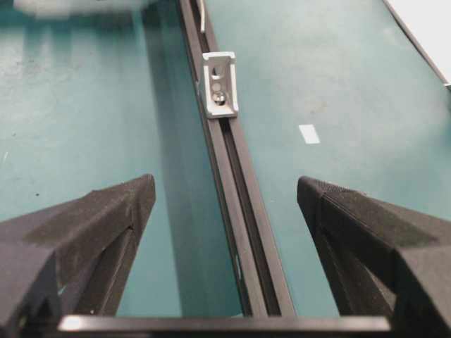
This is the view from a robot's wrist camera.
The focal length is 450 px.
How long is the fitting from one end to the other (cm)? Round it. 4
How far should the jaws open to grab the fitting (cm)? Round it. 2
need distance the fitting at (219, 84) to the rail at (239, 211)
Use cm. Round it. 9
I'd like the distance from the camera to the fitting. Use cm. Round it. 28
